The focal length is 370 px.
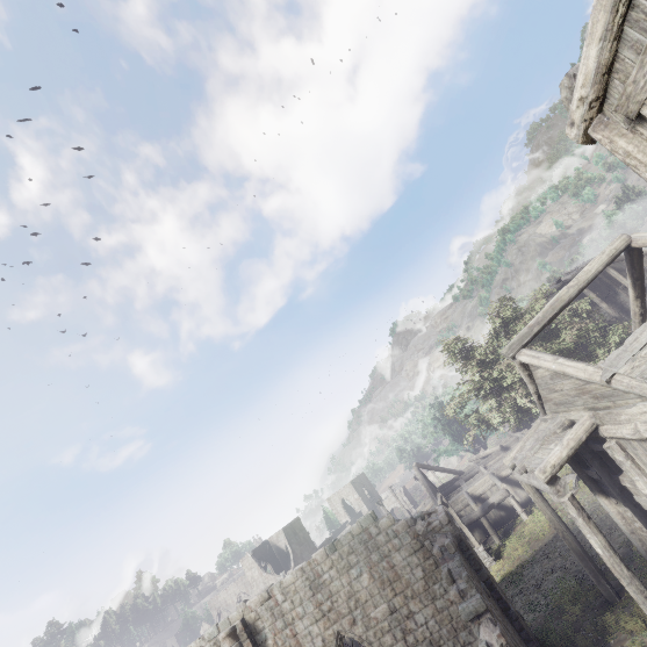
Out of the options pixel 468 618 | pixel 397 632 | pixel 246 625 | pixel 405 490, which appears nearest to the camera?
pixel 468 618

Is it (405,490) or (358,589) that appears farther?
(405,490)

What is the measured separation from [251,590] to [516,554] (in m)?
38.0

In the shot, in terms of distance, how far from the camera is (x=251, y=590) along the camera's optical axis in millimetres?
46036

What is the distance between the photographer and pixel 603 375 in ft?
28.6

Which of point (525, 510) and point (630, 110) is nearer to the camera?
point (630, 110)

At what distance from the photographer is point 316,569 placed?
15.5 meters

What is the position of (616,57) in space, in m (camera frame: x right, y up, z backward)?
(2.89, 2.63, -3.80)

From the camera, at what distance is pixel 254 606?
15631mm

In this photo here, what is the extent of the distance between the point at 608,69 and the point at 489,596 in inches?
600

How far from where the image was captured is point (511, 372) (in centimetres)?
2107

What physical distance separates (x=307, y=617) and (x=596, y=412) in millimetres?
13549

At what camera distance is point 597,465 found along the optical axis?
479 inches

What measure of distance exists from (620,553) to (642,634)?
16.0ft

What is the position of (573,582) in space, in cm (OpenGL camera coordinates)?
(1074, -1116, -1607)

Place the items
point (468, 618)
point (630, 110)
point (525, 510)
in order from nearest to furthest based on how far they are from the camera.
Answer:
point (630, 110) < point (468, 618) < point (525, 510)

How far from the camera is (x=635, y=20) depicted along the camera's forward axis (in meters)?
3.45

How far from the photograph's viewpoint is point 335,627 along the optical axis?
14.8 m

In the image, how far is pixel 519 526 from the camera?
2410 centimetres

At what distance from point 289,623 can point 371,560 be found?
14.4 feet

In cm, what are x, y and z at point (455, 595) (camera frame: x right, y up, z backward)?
(421, -867, -1179)

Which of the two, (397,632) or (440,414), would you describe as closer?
(397,632)

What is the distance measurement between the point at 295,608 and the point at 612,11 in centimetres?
1933
